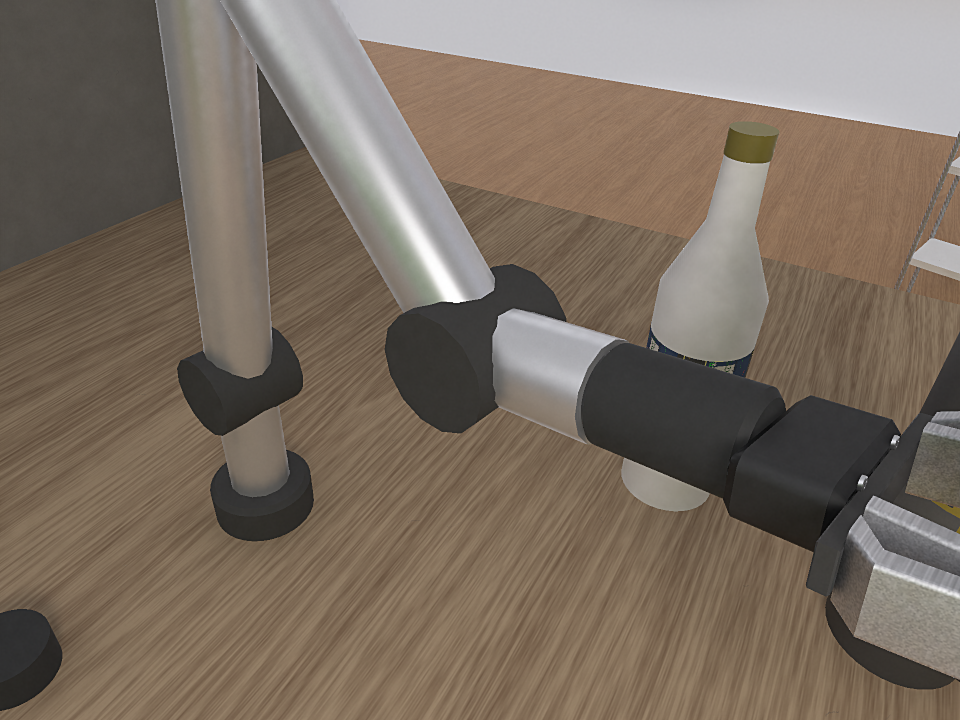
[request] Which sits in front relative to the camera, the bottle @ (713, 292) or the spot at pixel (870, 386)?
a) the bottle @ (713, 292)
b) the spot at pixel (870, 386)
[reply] a) the bottle @ (713, 292)
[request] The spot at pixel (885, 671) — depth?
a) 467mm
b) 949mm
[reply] a) 467mm
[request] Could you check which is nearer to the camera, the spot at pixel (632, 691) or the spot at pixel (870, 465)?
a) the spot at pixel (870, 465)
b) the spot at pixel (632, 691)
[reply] a) the spot at pixel (870, 465)
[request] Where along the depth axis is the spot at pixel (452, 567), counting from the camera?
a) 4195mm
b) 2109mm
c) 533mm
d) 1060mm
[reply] c) 533mm
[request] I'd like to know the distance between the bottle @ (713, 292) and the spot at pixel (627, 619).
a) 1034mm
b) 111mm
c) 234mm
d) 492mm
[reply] c) 234mm
